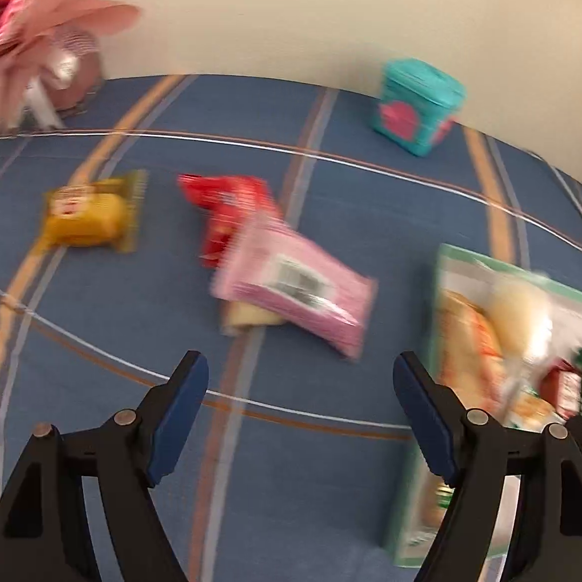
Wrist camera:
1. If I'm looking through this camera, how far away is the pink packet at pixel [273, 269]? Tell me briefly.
About 155 millimeters from the camera.
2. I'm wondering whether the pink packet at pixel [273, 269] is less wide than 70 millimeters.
Yes.
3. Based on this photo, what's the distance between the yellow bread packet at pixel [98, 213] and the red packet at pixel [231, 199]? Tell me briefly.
Best guess: 106 millimeters.
